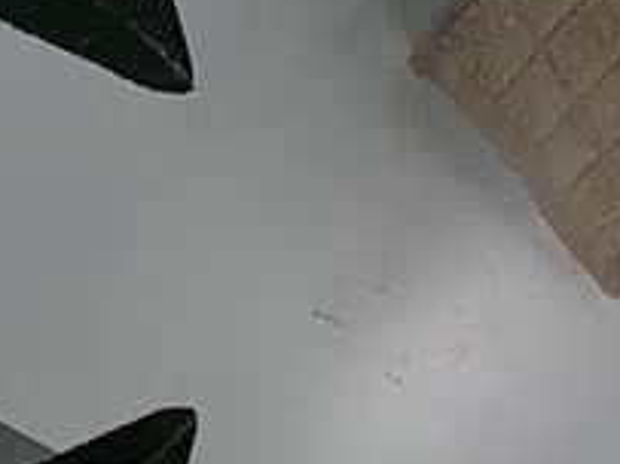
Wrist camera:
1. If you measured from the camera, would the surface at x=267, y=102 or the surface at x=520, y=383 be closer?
the surface at x=267, y=102
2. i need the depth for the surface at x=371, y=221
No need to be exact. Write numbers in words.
twenty-eight centimetres
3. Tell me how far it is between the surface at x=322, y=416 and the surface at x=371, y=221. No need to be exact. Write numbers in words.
eleven centimetres
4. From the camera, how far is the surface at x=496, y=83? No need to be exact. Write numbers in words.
twenty-five centimetres
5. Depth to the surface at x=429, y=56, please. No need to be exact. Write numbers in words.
twenty-five centimetres
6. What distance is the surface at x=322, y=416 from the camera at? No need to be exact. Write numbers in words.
thirty-three centimetres
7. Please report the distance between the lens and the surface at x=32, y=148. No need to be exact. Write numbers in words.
twenty-seven centimetres
